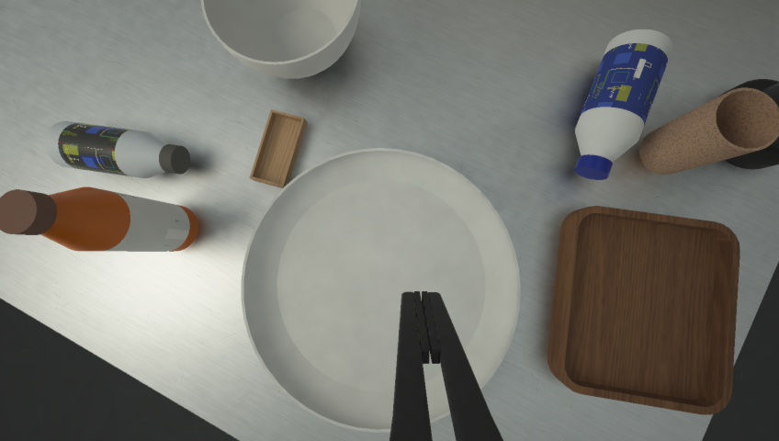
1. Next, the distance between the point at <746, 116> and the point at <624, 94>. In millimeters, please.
98 mm.
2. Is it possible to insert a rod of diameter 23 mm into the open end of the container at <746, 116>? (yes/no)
Yes.
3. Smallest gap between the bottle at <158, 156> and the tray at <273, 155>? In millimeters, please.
71 mm.
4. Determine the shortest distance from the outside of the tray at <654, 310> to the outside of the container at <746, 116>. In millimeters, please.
46 mm.
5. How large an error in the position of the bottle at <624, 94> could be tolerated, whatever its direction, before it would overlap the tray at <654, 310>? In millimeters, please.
26 mm.
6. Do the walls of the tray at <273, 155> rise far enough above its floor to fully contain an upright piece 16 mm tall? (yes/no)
No.
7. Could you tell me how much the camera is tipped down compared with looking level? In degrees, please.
84 degrees.
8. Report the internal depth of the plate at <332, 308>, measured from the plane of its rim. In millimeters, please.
24 mm.
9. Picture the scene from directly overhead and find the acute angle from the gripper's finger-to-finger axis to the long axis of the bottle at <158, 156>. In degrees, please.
8 degrees.
